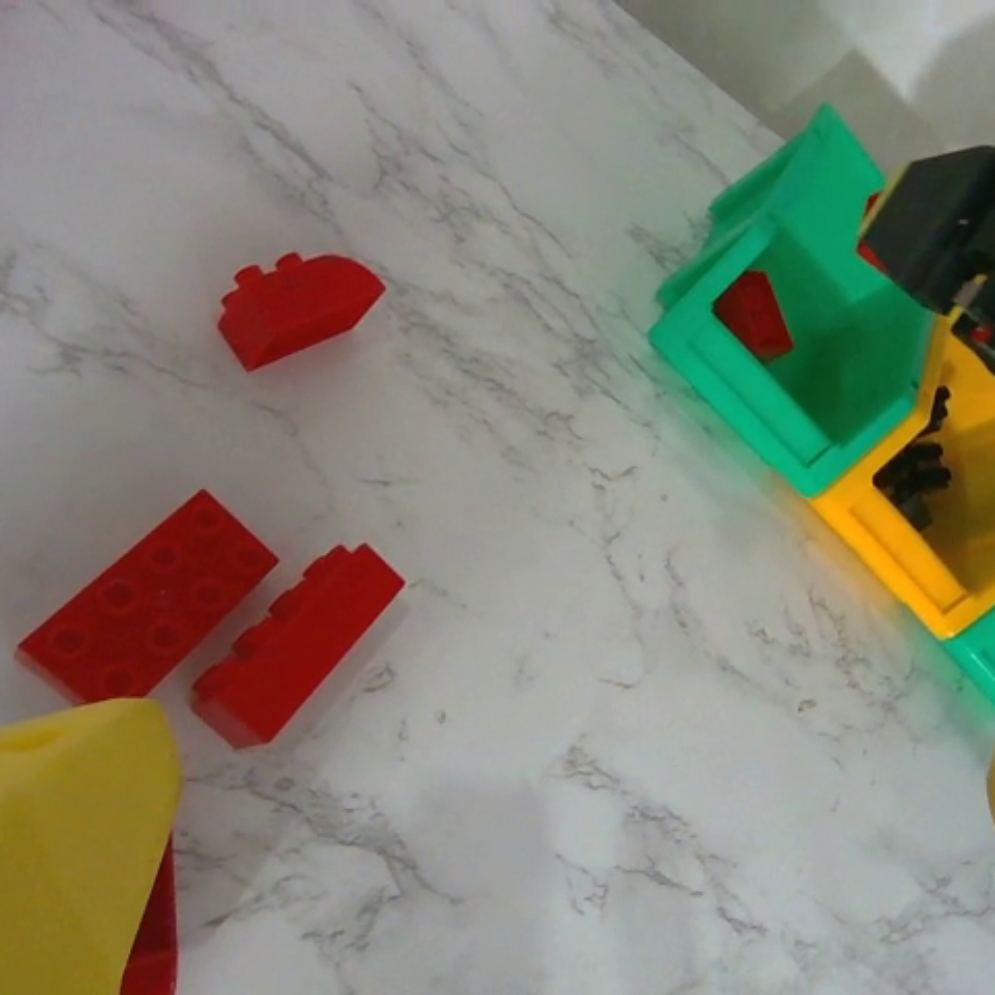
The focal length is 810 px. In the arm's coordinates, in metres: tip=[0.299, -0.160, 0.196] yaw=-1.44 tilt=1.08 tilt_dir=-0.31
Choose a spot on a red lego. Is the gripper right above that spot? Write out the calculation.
Red lego: at (249, 695)
Spot straight below the gripper: (184, 795)
Gap right in the picture ≈ 0.005 m
Gap up in the picture ≈ 0.025 m
Picture right, in the arm's axes = (cos(yaw), sin(yaw)) = (cos(-1.44), sin(-1.44)) = (0.130, -0.991)
Picture up, in the arm's axes = (-sin(yaw), cos(yaw)) = (0.991, 0.130)
Move = gap right * picture right + gap up * picture up = 0.005 * (0.130, -0.991) + 0.025 * (0.991, 0.130) = (0.025, -0.002) m
Target = tip + move = (0.299, -0.160) + (0.025, -0.002) = (0.324, -0.162) m
Distance to move = sqrt(0.025^2 + (-0.002)^2) = 0.025 m
Lined up (within 0.02 m)? 0.025 >= 0.02, so no
